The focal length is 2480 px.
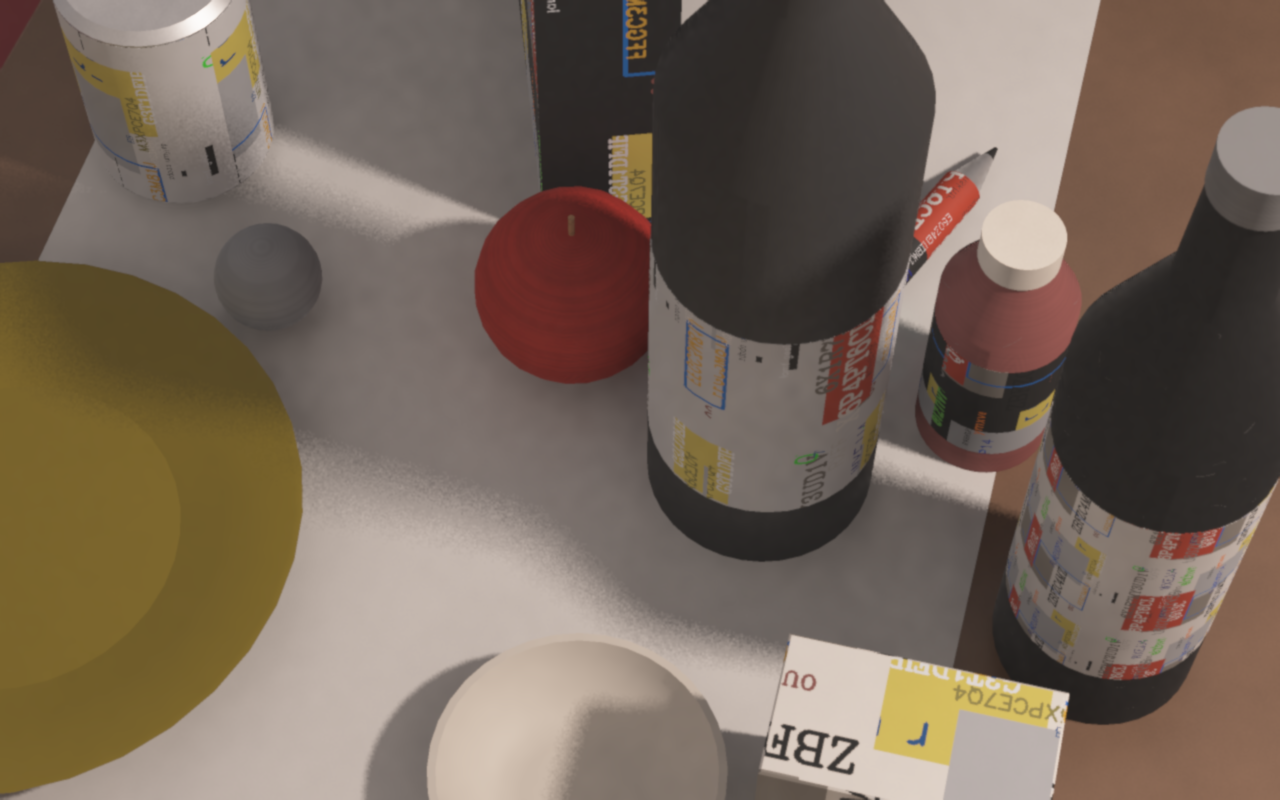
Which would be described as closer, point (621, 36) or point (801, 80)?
point (801, 80)

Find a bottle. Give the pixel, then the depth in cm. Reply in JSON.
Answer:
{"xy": [998, 341], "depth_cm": 89.3}

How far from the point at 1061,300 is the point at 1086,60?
0.218 metres

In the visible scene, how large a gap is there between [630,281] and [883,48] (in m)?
0.224

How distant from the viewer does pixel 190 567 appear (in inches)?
36.92

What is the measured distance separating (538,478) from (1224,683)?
0.889 ft

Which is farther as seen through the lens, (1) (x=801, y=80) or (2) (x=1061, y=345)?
(2) (x=1061, y=345)

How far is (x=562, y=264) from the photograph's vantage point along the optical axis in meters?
0.934

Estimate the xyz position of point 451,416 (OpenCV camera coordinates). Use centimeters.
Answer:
(-7.4, 0.7, 98.0)

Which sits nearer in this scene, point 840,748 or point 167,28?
point 840,748

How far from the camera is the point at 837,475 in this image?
90.6cm

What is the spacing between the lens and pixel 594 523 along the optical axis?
95.6 centimetres

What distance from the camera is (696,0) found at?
3.578ft

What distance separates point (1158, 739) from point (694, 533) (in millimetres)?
188

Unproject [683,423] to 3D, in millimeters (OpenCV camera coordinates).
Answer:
(16, 8, 885)

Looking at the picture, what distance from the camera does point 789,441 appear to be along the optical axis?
34.25 inches

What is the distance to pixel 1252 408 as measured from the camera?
2.437 feet

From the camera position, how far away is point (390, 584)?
94.2 cm
